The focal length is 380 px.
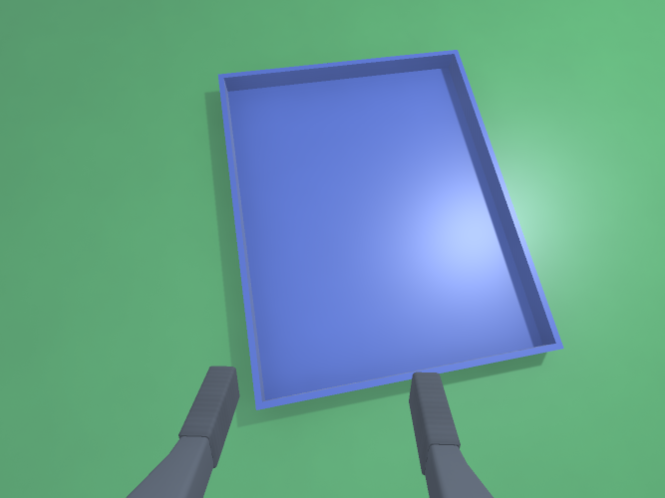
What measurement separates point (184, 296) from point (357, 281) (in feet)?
0.410

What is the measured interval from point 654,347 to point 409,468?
0.203 m

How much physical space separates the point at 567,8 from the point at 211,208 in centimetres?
40.4

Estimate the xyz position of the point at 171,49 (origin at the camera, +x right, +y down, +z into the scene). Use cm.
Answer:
(-14.4, -17.9, 34.4)

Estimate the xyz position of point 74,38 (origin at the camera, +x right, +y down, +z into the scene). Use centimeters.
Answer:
(-23.0, -18.7, 34.3)

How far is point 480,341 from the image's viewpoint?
0.877 feet

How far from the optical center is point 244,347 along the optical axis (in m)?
0.262

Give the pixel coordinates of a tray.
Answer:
[373,227]

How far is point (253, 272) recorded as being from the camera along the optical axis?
276mm

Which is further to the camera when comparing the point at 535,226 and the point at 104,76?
the point at 104,76

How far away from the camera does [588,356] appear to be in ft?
0.886

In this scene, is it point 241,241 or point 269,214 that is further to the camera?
point 269,214

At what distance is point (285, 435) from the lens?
0.245m

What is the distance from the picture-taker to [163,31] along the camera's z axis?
0.350 metres

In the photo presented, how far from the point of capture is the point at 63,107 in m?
0.319

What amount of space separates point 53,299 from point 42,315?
1.2 centimetres

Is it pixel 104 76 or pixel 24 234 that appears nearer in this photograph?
pixel 24 234

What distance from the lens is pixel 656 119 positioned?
34.3cm
